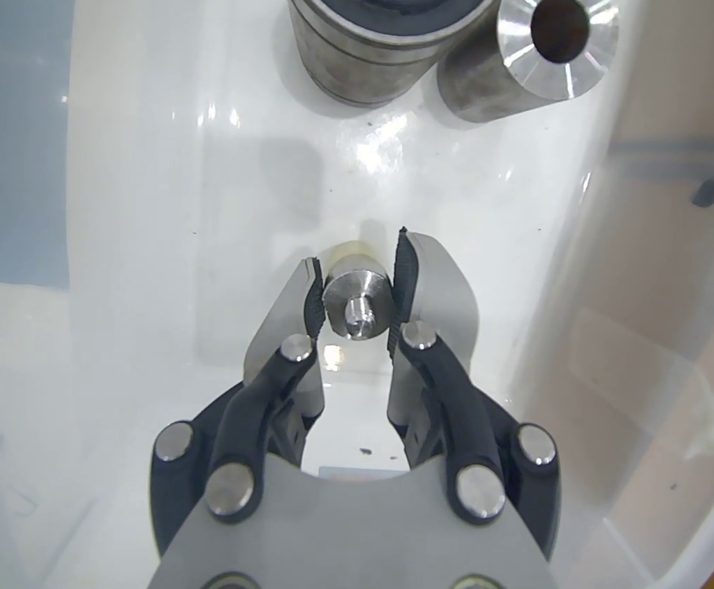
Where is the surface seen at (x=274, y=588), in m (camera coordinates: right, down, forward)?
(-0.012, 0.042, 0.050)

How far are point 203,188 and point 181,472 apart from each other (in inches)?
4.19

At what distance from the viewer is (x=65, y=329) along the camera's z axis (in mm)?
154

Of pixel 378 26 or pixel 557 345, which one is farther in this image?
pixel 557 345

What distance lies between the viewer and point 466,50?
0.10 meters

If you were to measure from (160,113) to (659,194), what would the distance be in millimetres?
192

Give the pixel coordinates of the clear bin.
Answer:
[667,393]

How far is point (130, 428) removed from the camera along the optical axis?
17.9 centimetres

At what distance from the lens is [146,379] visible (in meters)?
0.17

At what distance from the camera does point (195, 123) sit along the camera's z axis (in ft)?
0.41

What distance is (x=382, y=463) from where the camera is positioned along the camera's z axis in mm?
197

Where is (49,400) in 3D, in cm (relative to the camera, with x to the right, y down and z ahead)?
(-15.4, 5.3, 16.9)

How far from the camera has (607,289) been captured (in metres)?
0.13

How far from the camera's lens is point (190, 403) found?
175mm

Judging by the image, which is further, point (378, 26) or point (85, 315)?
point (85, 315)

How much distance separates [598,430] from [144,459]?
0.732 feet

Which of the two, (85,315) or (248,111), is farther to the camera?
(85,315)

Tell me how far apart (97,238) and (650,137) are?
0.23 metres
